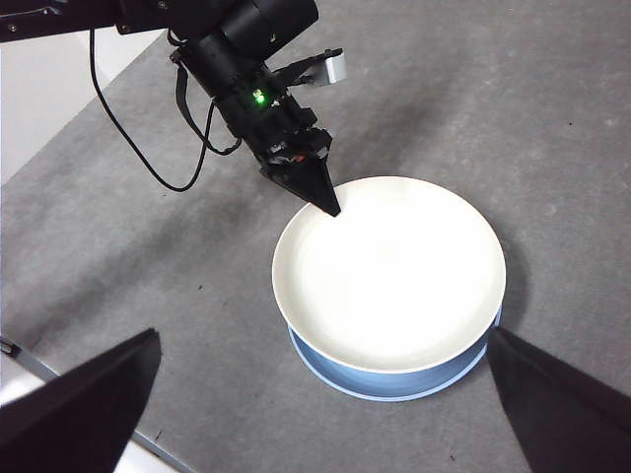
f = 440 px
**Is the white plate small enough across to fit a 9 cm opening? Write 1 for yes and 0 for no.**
0

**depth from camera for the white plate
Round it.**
About 42 cm.

